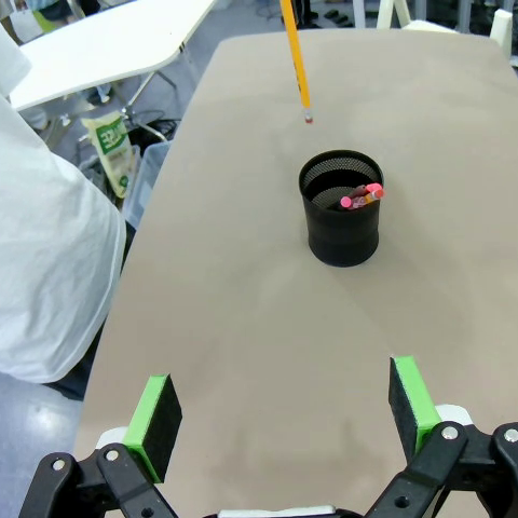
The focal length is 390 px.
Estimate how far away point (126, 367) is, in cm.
41.5
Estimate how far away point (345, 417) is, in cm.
35.1
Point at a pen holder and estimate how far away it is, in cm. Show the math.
Pixel: (343, 236)
Endpoints: (341, 150), (341, 266)
Size in the image = 266 − 150 = 116 px
Physical size ≈ 12.5 cm
Depth = focal length × physical size ÷ size in the image = 390 × 12.5 ÷ 116 = 42.0 cm
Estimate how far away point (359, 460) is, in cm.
32.8
